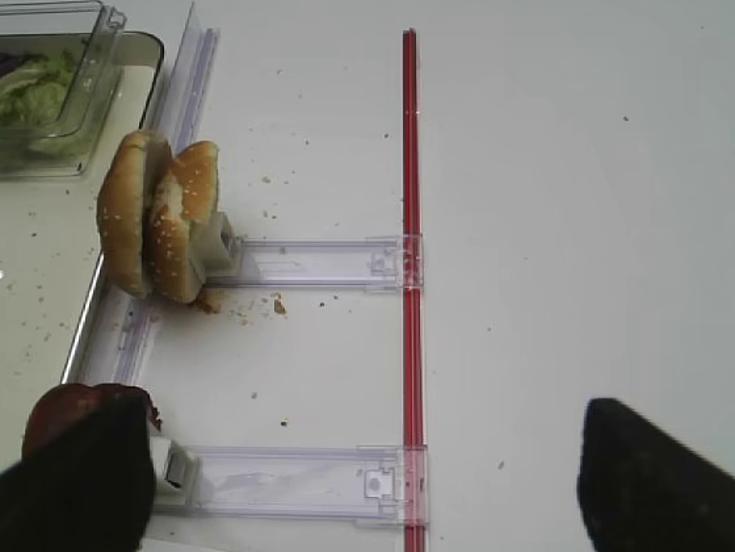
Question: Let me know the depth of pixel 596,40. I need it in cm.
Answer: 50.7 centimetres

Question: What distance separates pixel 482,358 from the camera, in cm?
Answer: 36.3 centimetres

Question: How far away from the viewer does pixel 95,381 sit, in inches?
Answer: 14.4 inches

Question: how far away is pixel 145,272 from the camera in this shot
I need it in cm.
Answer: 33.5 centimetres

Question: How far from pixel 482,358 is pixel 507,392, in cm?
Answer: 2.3 centimetres

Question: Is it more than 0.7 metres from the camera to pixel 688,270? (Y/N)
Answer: N

